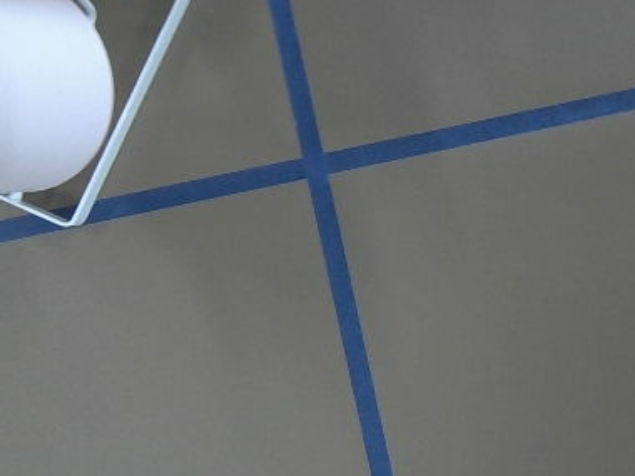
The depth of the spot at 488,329 is 36.3 cm.
The estimated depth of the spot at 57,229 from the camera is 36.4 cm.
The distance from the camera to the spot at 223,279 comes out to 36.3 cm.
Of the pair the spot at 599,89 and the spot at 20,25, the one farther out is the spot at 599,89.
From the spot at 488,329 to the spot at 49,243 it is 20.7 cm.
The distance between the lens and the spot at 426,64 is 36.1 cm.
